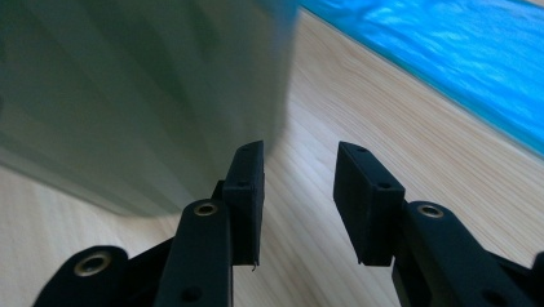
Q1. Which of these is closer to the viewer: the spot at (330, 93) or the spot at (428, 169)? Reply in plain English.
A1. Of the spot at (330, 93) and the spot at (428, 169), nearest the camera position is the spot at (428, 169).

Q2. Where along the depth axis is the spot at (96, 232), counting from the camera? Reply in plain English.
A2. Looking through the camera, the spot at (96, 232) is about 159 millimetres away.

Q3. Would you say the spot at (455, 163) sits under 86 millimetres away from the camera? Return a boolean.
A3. false

